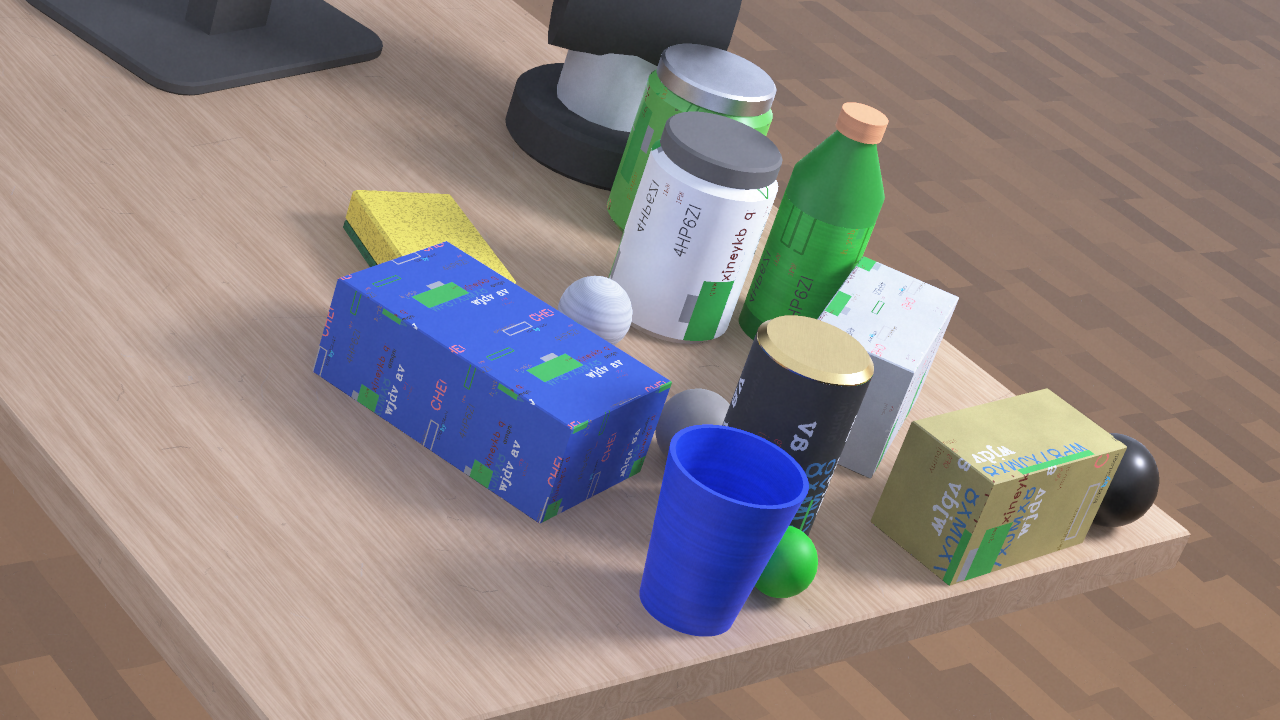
Query: Given the jar at column 696, row 226 and the cup at column 715, row 529, return the one closer to the camera.
Result: the cup
Query: What's the difference between how far point column 471, row 94 is and how far point column 482, row 433 is from the camera? No need to be exact.
Result: 0.5 meters
Query: What is the depth value of the box at column 997, row 484? No need to be exact.
Result: 1.4 meters
Query: Find the distance between the ball at column 598, row 307 and the camera. No need to be exact.
Result: 1.5 meters
Query: Depth estimate for point column 169, row 430, please. No need to be exact.
Result: 1.3 meters
